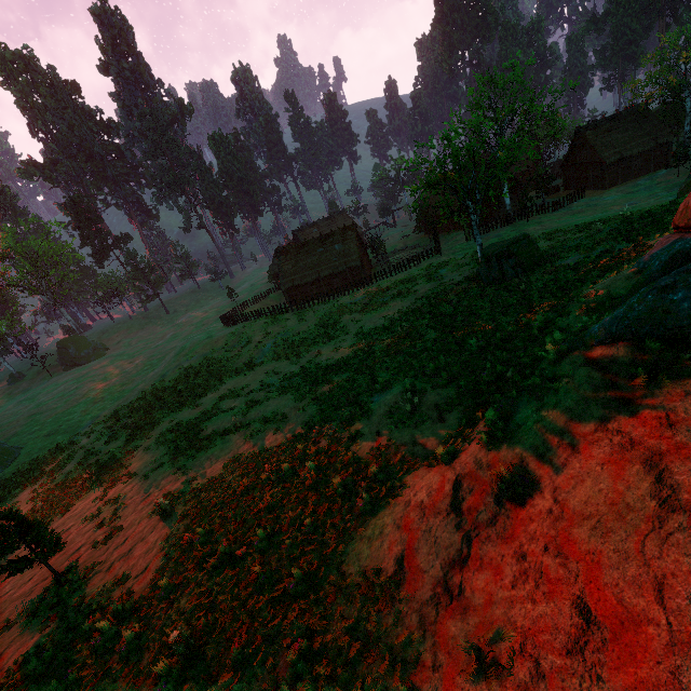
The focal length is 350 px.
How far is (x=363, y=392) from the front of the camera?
51.6 feet

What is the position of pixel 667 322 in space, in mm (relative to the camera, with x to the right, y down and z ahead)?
(5174, -373, 5547)

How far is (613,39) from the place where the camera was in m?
69.4

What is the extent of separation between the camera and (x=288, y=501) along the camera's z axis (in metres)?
10.4

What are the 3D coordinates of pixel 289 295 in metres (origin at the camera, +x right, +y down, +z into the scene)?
(-8.16, -7.37, 50.72)

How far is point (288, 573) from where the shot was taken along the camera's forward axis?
7.76m

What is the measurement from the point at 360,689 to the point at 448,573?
2.14m

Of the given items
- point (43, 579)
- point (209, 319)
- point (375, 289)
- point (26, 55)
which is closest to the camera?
point (43, 579)

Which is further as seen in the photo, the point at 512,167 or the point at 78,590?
the point at 512,167

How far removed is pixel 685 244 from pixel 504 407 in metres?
4.72

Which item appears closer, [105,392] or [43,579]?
[43,579]

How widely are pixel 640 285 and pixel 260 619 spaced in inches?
415

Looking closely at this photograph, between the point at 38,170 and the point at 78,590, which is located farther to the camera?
the point at 38,170

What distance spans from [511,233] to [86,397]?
51330 millimetres

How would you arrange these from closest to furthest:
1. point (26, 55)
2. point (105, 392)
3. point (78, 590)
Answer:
point (78, 590)
point (105, 392)
point (26, 55)

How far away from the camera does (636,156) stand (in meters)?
42.8

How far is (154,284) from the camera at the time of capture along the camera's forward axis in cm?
6906

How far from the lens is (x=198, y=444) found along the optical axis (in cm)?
1930

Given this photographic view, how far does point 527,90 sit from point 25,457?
59639 millimetres

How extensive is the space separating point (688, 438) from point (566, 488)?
1.70 m

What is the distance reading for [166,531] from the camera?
12961 mm

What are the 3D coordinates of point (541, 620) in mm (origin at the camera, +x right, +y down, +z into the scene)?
(2557, 3585, 4508)

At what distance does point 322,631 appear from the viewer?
20.5 ft
